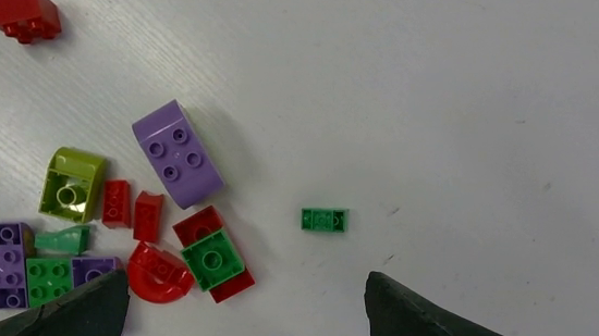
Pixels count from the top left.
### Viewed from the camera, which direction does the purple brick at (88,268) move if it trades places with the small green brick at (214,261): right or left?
Right.

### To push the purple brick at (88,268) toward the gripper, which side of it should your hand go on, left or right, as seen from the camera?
Left.

